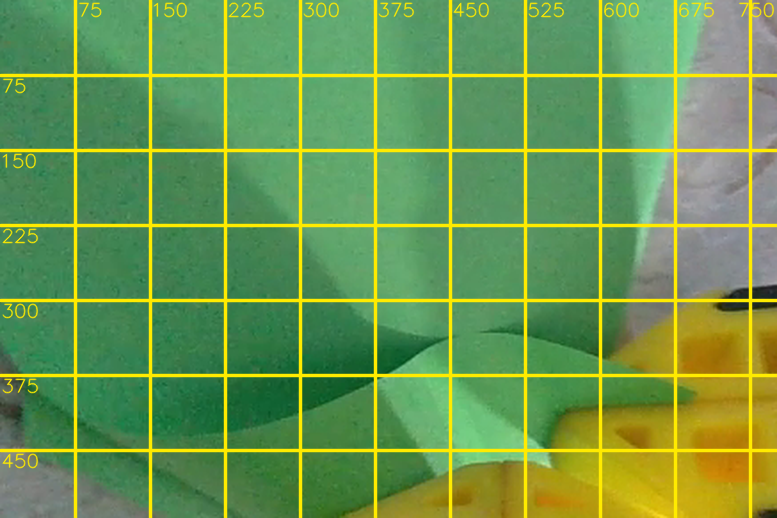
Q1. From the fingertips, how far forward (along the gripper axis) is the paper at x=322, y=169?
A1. 5 millimeters.

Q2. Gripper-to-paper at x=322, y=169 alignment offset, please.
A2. Left by 20 millimeters and up by 45 millimeters.

